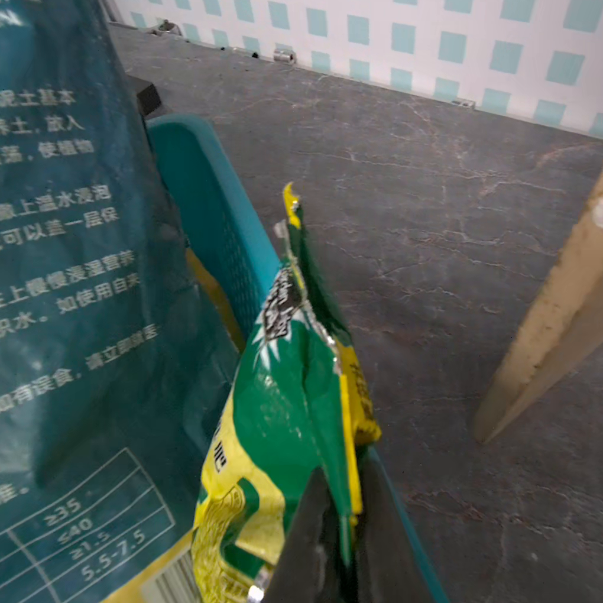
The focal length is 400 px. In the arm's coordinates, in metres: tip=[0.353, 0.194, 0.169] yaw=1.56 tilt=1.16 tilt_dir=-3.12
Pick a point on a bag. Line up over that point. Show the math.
Bag: at (13, 356)
Going straight down, the gripper lands at: (348, 496)
Offset right in the picture ≈ -0.101 m
Offset up in the picture ≈ 0.035 m
Picture right, in the arm's axes = (cos(yaw), sin(yaw)) = (cos(1.56), sin(1.56)) = (0.011, 1.000)
Picture up, in the arm's axes = (-sin(yaw), cos(yaw)) = (-1.000, 0.011)
Move = offset right × picture right + offset up × picture up = -0.101 × (0.011, 1.000) + 0.035 × (-1.000, 0.011) = (-0.036, -0.101) m
Goal = tip + move = (0.353, 0.194) + (-0.036, -0.101) = (0.317, 0.093) m
Length of the move = √((-0.036)² + (-0.101)²) = 0.107 m
Lined up before the move (within 0.02 m)? 0.107 ≥ 0.02, so no
